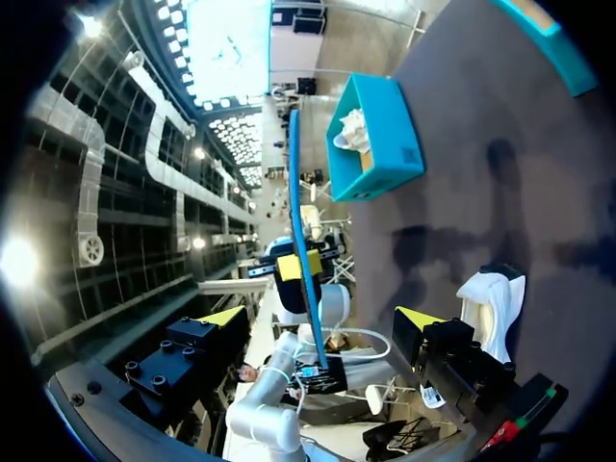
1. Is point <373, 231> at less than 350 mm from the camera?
no
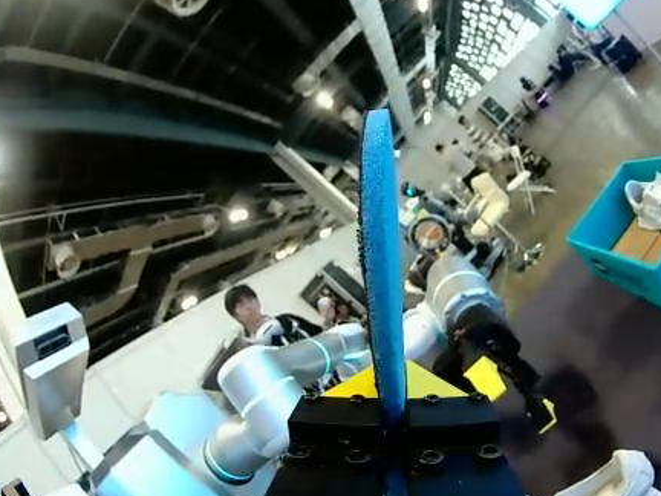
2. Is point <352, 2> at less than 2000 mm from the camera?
no
